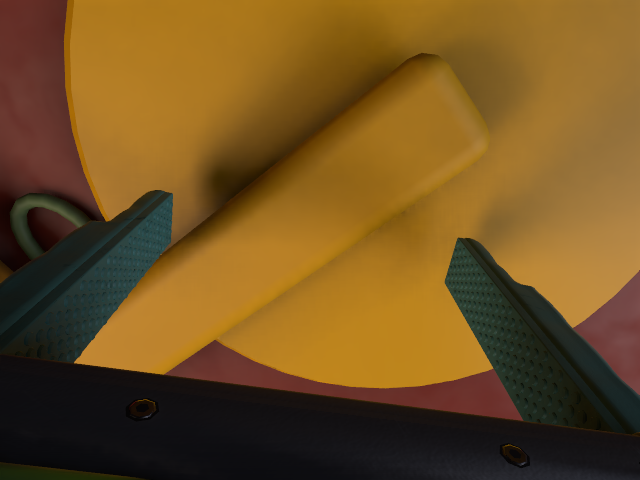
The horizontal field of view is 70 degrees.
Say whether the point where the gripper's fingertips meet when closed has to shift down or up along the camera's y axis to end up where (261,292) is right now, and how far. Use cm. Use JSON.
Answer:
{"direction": "down", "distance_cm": 2.4}

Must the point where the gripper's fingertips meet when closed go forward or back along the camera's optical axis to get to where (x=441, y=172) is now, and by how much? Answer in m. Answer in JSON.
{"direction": "back", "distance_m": 0.026}

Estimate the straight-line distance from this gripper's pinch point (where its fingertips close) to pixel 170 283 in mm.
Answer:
69

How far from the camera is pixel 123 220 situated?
0.160 metres

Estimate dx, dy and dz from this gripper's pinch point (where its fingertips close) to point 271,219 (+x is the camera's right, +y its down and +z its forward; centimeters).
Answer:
(-1.8, -0.8, -1.4)

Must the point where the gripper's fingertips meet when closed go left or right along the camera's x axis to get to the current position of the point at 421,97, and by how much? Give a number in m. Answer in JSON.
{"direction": "right", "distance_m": 0.041}

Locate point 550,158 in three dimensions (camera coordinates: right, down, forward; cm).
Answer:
(10.8, -3.8, 21.2)

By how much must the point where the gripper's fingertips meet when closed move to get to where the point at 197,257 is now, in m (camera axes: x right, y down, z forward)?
(-0.052, 0.008, -0.005)

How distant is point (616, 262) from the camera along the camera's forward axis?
0.230m

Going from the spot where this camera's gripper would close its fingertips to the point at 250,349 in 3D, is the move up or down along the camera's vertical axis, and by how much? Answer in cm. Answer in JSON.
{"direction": "down", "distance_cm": 6.2}

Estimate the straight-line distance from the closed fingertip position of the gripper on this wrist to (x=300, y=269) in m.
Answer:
0.016

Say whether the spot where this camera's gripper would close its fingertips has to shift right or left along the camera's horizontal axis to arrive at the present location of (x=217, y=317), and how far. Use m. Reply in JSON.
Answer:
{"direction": "left", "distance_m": 0.046}

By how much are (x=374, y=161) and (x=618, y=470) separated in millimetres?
131

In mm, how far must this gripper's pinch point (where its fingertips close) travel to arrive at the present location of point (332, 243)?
14

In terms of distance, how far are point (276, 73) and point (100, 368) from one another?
0.159 metres

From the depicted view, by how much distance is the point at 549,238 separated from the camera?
0.227 metres

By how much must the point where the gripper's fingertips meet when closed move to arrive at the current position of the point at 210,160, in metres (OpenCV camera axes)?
(-0.050, -0.038, 0.008)

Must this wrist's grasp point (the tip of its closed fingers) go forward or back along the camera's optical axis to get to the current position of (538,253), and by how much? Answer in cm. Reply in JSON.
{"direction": "forward", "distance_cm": 2.1}

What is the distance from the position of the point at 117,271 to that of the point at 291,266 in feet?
0.254

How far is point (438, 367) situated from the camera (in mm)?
256
